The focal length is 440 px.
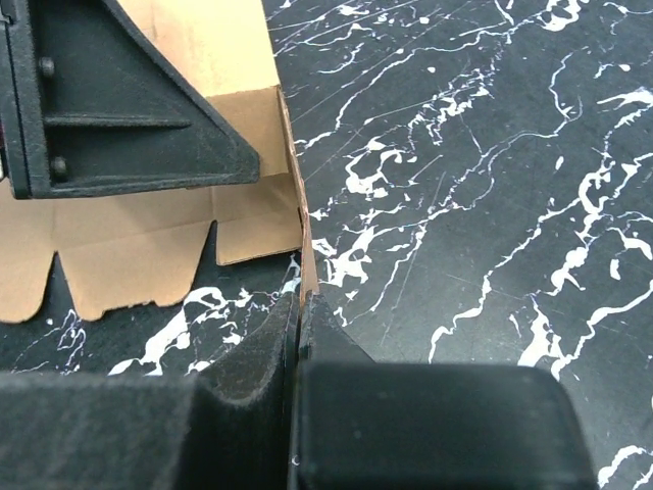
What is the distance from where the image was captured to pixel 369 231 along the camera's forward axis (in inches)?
9.63

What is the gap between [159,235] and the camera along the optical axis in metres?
0.25

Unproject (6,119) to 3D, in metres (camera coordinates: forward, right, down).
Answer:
(0.125, -0.091, -0.036)

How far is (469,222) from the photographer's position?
0.24 metres

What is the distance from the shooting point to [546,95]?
0.28 m

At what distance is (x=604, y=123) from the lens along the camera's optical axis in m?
0.27

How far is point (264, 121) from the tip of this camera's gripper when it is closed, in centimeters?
7.5

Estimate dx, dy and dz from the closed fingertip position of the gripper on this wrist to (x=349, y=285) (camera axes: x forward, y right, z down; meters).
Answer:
(0.082, 0.020, 0.002)

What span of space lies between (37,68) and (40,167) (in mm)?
28

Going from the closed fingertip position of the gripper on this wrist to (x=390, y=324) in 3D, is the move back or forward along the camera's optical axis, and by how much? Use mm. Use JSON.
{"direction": "forward", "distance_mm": 72}

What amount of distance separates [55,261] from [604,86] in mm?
351

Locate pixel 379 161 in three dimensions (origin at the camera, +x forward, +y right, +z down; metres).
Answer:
(0.265, 0.031, -0.050)

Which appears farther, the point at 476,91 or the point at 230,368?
the point at 476,91

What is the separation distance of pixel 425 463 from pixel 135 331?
225 mm

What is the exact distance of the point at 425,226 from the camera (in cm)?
24.4

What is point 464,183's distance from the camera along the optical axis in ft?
0.84

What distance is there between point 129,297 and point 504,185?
21.7 cm

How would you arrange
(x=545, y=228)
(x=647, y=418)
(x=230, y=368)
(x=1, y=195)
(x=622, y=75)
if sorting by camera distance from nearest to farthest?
(x=230, y=368) → (x=647, y=418) → (x=545, y=228) → (x=1, y=195) → (x=622, y=75)

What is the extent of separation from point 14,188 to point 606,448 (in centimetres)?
25.0

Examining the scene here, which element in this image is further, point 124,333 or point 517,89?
point 517,89

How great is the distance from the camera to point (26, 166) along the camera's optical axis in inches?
5.18

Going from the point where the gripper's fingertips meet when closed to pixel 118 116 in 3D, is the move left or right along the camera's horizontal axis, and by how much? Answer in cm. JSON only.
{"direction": "left", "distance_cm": 6.2}

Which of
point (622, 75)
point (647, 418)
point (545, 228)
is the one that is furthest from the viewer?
point (622, 75)

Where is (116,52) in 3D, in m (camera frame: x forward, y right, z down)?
(0.143, -0.068, -0.063)

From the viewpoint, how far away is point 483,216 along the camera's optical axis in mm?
245

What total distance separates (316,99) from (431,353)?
0.17 meters

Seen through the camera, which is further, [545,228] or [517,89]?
[517,89]
